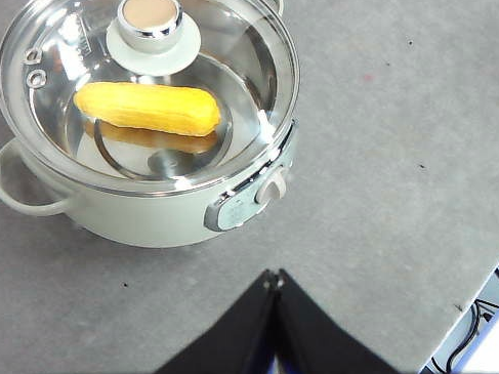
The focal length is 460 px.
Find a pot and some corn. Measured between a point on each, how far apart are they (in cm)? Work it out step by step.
Pot: pixel (141, 188), depth ≈ 34.1 cm
Corn: pixel (185, 111), depth ≈ 43.1 cm
Difference in the image plane ≈ 7.3 cm
Depth difference = 43.1 - 34.1 = 9.0 cm
Total distance = √(difference in the image plane² + depth difference²) = √(7.3² + 9.0²) = 11.6 cm
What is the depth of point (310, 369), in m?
0.080
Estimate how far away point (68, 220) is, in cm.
46.3
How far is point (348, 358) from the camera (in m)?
0.083
